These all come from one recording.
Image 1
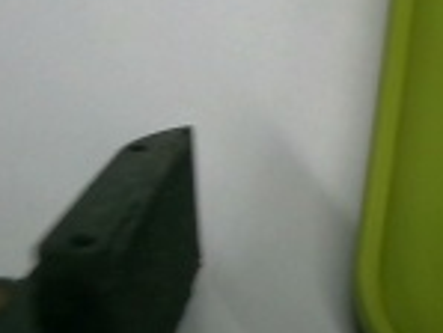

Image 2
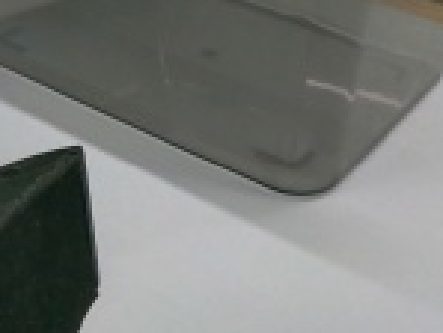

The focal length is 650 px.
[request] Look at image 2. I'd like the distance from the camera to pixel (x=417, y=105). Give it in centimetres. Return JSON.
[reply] {"estimate_cm": 32.8}
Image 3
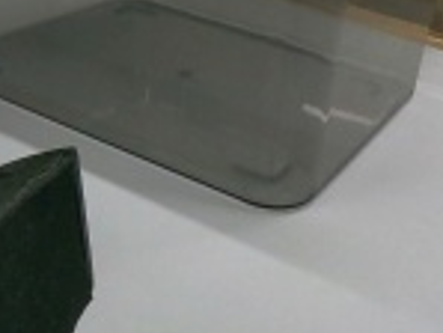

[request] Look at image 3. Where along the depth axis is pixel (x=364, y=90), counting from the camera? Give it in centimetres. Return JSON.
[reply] {"estimate_cm": 28.0}
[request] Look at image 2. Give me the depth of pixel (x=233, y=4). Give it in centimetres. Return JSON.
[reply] {"estimate_cm": 23.0}
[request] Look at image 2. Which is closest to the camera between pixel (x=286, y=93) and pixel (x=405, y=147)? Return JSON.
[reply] {"estimate": "pixel (x=286, y=93)"}
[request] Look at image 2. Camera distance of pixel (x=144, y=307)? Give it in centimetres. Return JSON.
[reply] {"estimate_cm": 21.3}
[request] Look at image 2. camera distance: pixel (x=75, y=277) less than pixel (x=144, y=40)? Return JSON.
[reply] {"estimate": true}
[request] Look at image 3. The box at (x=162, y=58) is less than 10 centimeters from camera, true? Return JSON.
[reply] {"estimate": false}
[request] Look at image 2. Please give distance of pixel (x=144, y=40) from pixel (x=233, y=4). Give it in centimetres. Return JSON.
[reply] {"estimate_cm": 5.0}
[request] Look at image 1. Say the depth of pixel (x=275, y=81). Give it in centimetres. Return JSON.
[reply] {"estimate_cm": 13.0}
